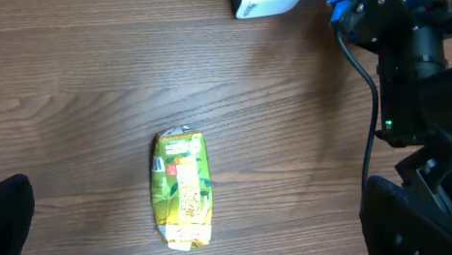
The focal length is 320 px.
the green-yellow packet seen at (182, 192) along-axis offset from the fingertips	8.0 in.
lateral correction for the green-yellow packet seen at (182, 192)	Left.
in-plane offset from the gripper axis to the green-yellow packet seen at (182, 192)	0.5 in to the left; 8.2 in down.
